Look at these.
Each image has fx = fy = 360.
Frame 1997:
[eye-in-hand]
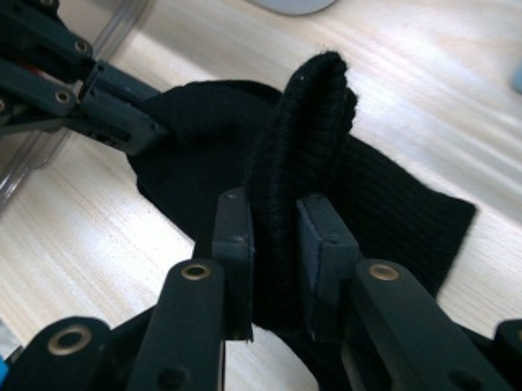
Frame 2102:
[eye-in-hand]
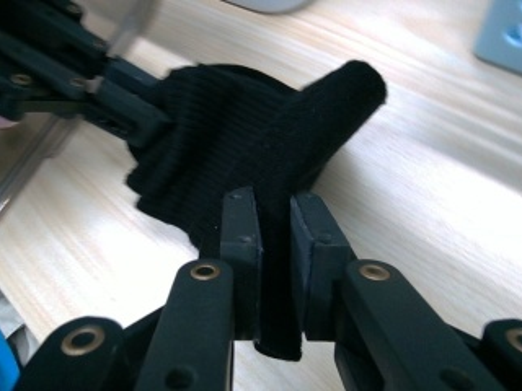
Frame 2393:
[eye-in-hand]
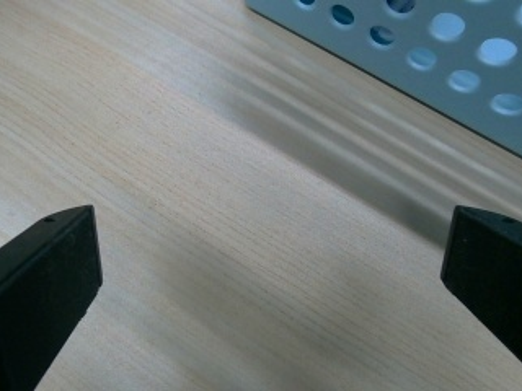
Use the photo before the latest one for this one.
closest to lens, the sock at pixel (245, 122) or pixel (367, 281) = pixel (367, 281)
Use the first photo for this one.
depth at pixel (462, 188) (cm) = 15.2
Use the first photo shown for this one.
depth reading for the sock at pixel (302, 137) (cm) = 9.9
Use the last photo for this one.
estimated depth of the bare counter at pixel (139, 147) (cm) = 13.3
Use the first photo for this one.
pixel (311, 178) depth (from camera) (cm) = 9.7
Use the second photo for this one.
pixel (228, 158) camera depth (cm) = 15.7
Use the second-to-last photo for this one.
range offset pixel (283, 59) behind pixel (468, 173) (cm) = 4.0
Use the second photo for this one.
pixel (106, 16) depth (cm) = 23.7
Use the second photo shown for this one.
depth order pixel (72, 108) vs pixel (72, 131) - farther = pixel (72, 131)
